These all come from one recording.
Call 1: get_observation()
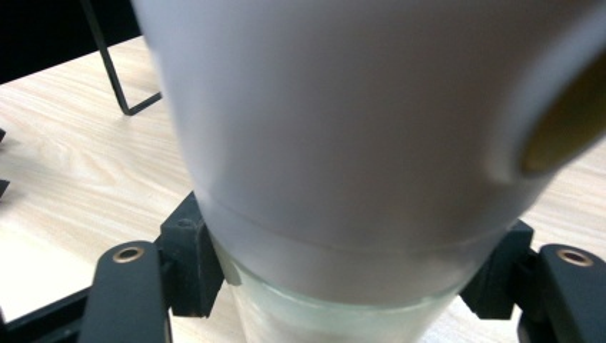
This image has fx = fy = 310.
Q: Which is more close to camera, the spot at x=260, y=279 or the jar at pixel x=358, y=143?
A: the jar at pixel x=358, y=143
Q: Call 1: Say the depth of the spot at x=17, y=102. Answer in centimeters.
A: 36.7cm
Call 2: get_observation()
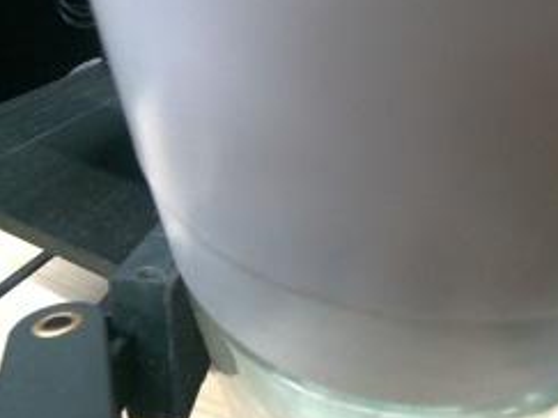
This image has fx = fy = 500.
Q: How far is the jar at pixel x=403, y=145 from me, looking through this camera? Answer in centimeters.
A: 4.1cm
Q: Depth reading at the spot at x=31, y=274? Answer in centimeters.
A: 44.6cm
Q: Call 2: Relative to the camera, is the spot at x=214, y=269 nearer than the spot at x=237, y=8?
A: no
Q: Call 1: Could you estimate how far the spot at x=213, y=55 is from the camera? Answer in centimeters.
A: 4.1cm
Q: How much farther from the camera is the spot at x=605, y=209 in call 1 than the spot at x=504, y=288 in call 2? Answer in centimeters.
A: 20.3cm
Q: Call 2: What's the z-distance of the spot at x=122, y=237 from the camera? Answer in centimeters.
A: 27.7cm
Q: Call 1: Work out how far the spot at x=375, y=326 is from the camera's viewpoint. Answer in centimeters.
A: 7.4cm
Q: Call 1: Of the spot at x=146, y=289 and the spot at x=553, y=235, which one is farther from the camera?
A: the spot at x=553, y=235
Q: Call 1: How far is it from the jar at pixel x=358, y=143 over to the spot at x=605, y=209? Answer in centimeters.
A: 32.3cm
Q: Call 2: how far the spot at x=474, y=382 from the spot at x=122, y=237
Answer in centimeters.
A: 23.9cm
